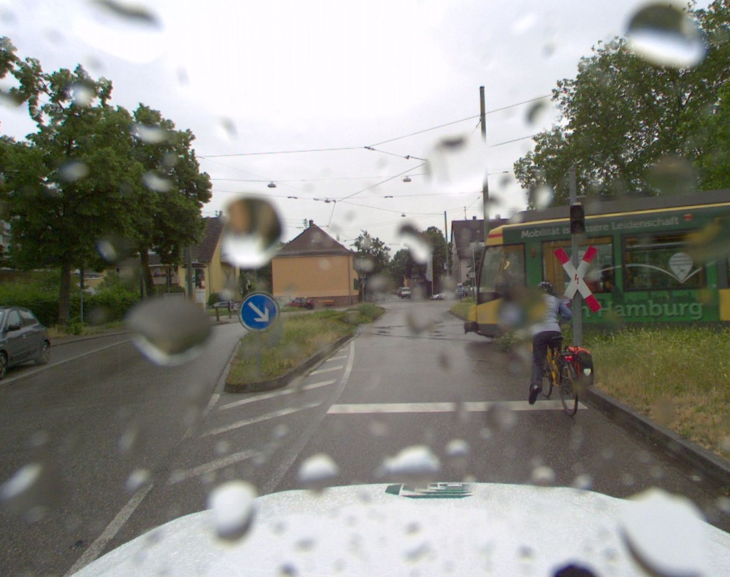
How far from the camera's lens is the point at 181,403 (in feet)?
28.1

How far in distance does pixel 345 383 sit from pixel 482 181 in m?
19.6

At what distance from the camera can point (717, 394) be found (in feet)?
18.7

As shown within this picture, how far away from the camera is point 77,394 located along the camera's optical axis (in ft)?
31.2

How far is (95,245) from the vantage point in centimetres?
2357

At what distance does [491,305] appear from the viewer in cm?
1274

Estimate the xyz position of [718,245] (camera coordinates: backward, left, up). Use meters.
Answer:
(-9.89, -7.29, 0.87)

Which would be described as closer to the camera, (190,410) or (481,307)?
(190,410)

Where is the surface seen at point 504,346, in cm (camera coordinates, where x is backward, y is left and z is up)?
(-1177, -331, -133)

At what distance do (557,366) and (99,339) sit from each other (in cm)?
2067

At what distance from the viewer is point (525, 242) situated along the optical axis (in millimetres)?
12160

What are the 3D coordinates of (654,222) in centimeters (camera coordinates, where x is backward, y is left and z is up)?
(-1051, -627, 141)

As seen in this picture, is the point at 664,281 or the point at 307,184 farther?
the point at 664,281

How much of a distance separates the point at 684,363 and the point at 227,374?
711 centimetres

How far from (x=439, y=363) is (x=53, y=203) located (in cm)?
1955

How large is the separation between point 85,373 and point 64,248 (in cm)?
1297

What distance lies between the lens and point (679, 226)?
405 inches

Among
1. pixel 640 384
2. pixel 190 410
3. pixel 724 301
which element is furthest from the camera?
pixel 724 301

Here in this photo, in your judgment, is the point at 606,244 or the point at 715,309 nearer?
the point at 715,309

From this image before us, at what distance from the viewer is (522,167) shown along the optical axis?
971 cm

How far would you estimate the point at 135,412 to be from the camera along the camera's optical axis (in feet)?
24.5

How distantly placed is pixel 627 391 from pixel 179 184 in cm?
2970

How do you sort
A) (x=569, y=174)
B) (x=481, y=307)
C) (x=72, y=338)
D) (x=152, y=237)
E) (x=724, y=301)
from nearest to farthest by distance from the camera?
(x=724, y=301) → (x=481, y=307) → (x=72, y=338) → (x=569, y=174) → (x=152, y=237)
